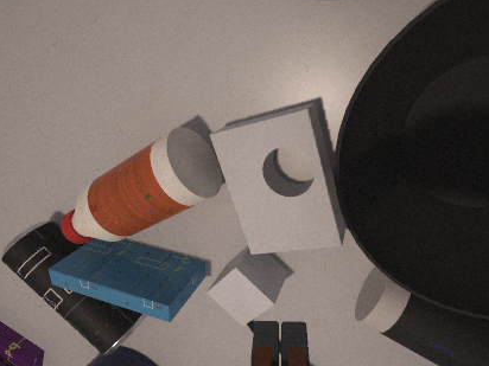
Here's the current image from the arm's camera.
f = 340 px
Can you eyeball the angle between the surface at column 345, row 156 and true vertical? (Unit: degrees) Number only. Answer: 16
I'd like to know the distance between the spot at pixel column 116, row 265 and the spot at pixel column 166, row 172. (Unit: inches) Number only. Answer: 4.9
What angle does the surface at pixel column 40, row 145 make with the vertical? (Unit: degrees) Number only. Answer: 90
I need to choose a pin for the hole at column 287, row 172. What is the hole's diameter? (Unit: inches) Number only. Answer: 1.3
